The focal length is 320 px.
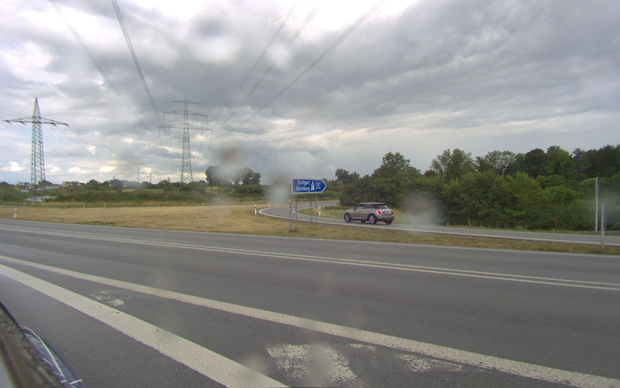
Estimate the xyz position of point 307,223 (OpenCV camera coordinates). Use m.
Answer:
(0.15, 2.03, 21.98)

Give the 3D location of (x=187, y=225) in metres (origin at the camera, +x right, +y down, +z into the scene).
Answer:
(-8.25, 2.20, 22.59)

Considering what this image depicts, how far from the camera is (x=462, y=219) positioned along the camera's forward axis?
35755 millimetres

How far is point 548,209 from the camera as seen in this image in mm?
31829

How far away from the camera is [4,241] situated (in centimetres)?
1227

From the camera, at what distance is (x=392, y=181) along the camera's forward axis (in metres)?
69.6

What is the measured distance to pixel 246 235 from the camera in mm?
14412

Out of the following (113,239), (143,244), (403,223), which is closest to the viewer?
(143,244)

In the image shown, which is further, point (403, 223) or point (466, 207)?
point (466, 207)

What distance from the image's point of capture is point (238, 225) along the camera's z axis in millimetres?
22222

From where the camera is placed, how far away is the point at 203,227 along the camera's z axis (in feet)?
68.0

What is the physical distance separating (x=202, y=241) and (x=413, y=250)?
7.57 meters

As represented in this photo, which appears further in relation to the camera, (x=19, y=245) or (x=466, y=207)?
(x=466, y=207)

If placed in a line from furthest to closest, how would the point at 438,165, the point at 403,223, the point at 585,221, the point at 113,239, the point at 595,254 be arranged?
1. the point at 438,165
2. the point at 585,221
3. the point at 403,223
4. the point at 113,239
5. the point at 595,254

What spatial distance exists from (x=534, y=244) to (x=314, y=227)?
10.7 metres

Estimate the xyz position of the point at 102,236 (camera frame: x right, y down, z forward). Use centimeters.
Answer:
(-893, 186, 1420)

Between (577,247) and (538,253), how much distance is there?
1944 millimetres

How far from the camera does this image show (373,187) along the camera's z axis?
221 ft

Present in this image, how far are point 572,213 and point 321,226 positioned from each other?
24.9 metres

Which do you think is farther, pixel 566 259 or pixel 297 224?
pixel 297 224

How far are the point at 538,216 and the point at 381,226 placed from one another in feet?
70.9

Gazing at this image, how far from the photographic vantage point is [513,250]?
921 cm

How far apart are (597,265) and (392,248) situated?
15.1ft
